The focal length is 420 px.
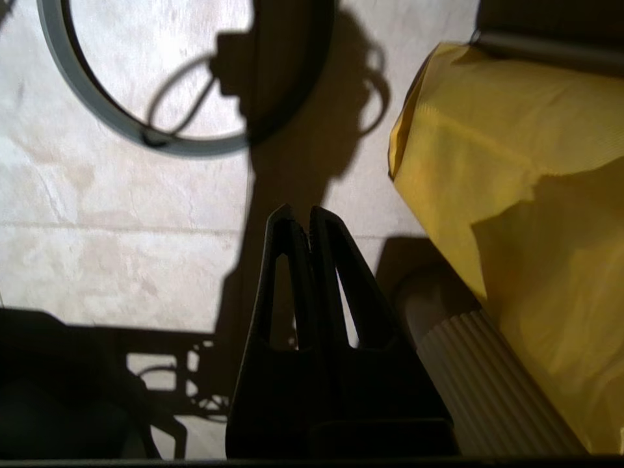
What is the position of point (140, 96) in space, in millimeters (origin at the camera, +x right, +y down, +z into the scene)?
(-176, -140, 413)

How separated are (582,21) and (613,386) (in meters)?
0.381

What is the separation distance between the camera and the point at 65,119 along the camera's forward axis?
411 mm

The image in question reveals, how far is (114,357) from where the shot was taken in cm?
57.2

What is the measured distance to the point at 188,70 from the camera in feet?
1.342

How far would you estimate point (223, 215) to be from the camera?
19.49 inches

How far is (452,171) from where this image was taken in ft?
1.330

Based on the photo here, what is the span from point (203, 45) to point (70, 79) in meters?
0.134

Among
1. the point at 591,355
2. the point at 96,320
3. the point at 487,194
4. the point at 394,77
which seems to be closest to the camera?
the point at 591,355

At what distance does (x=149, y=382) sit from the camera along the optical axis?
60.4 centimetres

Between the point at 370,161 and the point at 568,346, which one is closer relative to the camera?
the point at 568,346

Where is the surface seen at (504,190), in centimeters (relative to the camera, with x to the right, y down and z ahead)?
(15.5, -3.6, 35.5)

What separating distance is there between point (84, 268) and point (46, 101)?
204mm

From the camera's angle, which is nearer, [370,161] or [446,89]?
[446,89]

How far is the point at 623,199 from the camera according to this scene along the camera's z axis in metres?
0.256

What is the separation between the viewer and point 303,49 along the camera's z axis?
0.418 metres

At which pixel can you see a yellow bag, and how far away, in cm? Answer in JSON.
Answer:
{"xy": [558, 215], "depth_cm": 31.3}

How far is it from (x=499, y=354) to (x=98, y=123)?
1.551 feet
